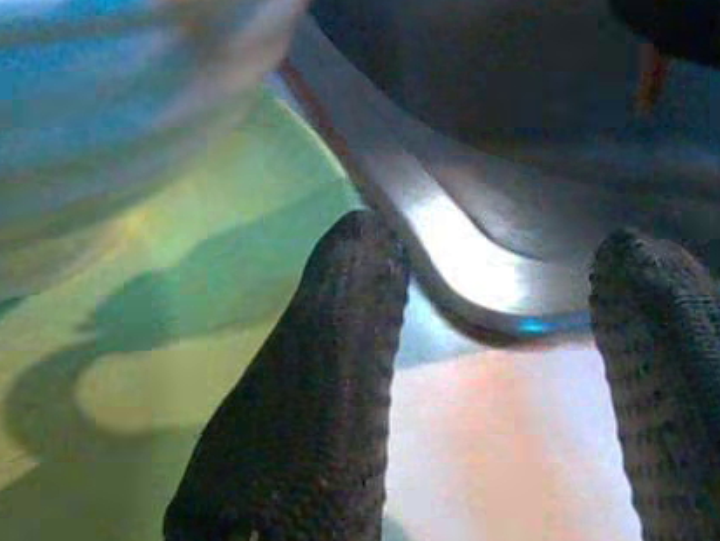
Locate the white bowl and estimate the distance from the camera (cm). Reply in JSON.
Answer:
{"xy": [47, 91], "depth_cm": 7.8}

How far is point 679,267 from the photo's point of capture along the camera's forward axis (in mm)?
80

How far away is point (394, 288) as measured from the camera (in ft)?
0.303

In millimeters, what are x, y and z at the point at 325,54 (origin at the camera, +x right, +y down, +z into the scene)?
(-15, -90, 290)

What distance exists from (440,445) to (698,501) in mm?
65

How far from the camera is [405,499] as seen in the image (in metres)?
0.114

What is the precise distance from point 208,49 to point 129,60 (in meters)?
0.011

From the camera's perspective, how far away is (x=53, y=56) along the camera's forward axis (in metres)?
0.075

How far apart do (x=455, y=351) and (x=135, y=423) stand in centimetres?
6.0

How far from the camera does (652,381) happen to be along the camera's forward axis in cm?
7.2

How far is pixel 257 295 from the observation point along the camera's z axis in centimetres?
14.7

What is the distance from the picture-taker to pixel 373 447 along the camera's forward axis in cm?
7.0

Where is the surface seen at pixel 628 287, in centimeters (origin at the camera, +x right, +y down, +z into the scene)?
(3.3, 0.2, 8.3)

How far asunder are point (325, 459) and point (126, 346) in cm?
8.1

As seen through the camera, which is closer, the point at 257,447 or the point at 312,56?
the point at 257,447

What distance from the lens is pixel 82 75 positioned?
0.079 m

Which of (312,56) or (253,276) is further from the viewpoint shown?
(312,56)
